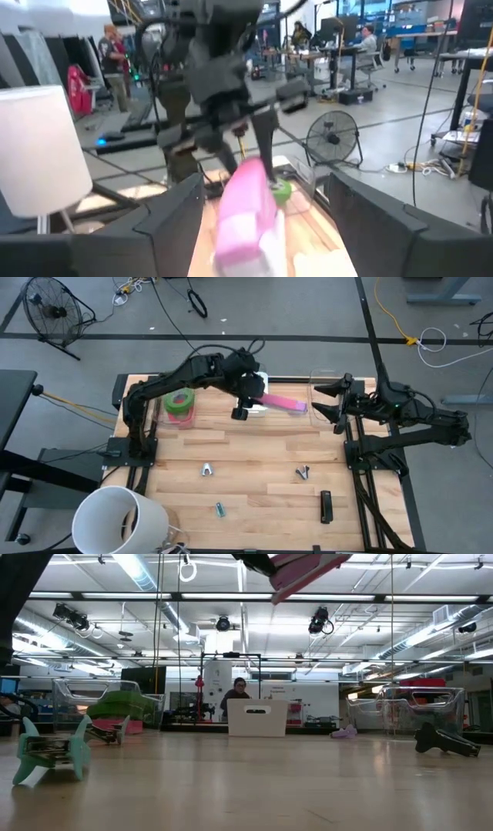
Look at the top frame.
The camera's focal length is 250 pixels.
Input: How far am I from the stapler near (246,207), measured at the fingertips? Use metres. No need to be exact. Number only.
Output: 0.07
